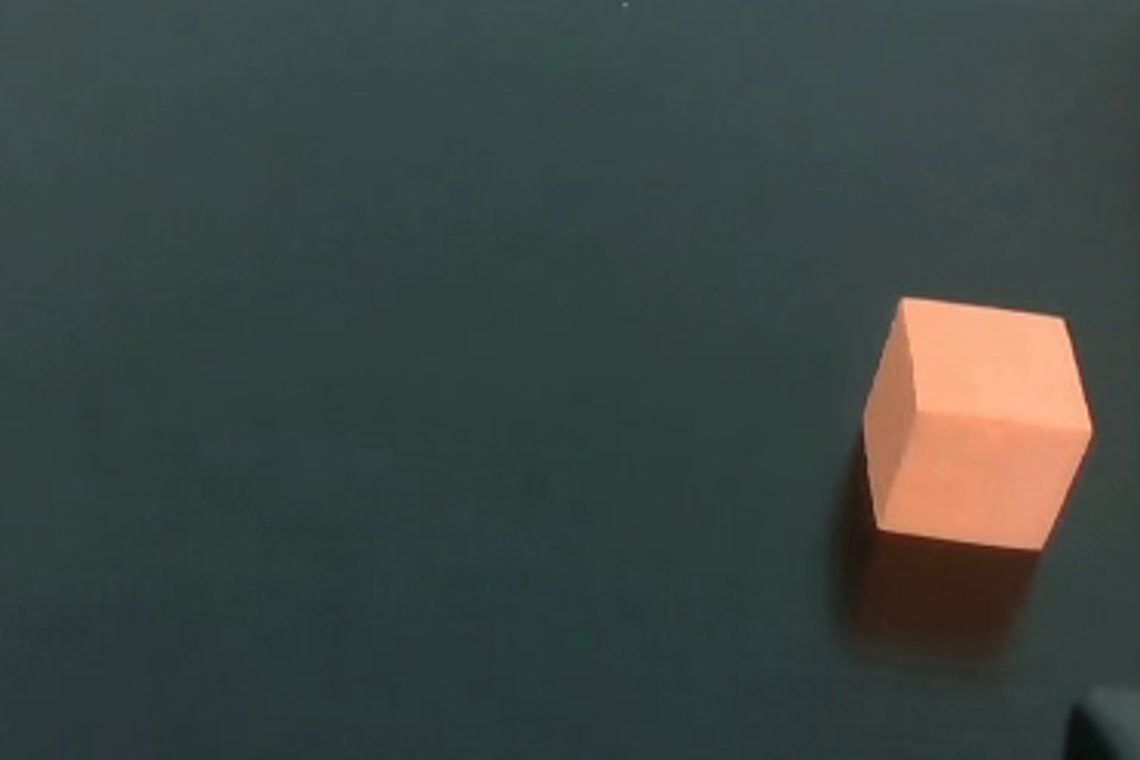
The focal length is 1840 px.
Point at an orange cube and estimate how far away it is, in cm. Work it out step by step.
Location: (972, 424)
Edges: (962, 542), (992, 311)
Apparent span = √((992 − 962)² + (542 − 311)²) = 233 px
Real span ≈ 5.1 cm
Depth = focal length × real span / apparent span = 1840 × 5.1 / 233 = 40.3 cm
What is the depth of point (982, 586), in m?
0.397
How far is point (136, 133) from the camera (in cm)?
49.8
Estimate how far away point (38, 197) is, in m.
0.472
